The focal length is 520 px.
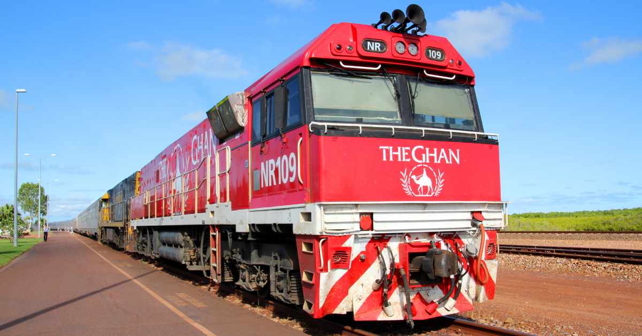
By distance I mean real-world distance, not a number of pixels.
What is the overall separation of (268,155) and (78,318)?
434 cm

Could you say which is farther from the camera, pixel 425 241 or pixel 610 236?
pixel 610 236

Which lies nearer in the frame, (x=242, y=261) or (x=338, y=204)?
(x=338, y=204)

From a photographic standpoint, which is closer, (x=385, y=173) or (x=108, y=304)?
(x=385, y=173)

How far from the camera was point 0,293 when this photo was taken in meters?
11.3

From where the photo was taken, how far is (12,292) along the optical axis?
11.3 meters

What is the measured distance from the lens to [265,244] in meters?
7.42

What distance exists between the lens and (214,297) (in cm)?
1025

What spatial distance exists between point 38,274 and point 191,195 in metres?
6.92

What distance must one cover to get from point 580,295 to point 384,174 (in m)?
6.69

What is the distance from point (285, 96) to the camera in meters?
6.54

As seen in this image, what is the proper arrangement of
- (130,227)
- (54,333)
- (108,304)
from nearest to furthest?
(54,333), (108,304), (130,227)

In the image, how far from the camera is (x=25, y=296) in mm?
10750

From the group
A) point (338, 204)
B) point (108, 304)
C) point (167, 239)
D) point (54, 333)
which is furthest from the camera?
point (167, 239)

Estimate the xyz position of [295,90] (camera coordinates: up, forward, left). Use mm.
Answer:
(952, 6355, 313)

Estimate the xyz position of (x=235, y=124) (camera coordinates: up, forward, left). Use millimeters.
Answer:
(690, 8172, 1351)

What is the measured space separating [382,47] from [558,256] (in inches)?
509

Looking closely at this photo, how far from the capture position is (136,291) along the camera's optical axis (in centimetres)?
1114

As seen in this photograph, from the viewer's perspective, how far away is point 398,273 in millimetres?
5879

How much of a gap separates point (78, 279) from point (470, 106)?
37.1 feet

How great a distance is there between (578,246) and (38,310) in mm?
20778

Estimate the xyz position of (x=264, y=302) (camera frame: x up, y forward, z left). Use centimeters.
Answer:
(-226, 869, 95)

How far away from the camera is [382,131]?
19.6 feet
